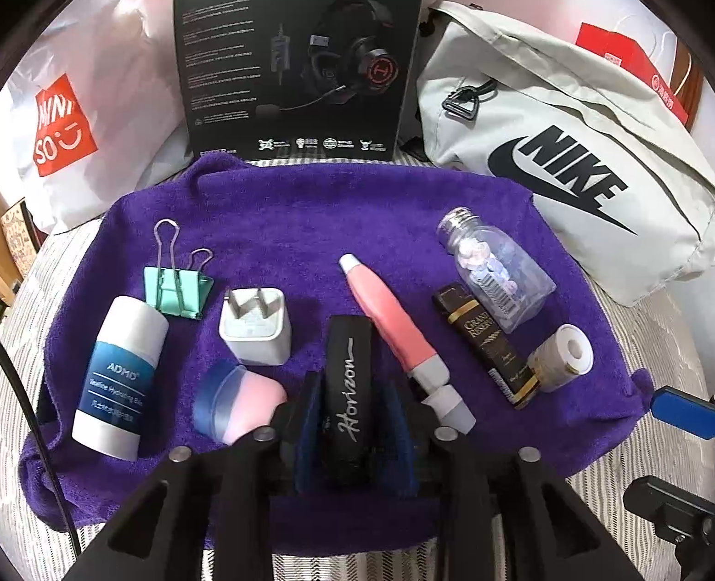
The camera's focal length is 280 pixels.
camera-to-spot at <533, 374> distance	12.5cm.
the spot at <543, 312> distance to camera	16.3cm.
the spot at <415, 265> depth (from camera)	17.5cm.
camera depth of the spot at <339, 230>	18.7cm.
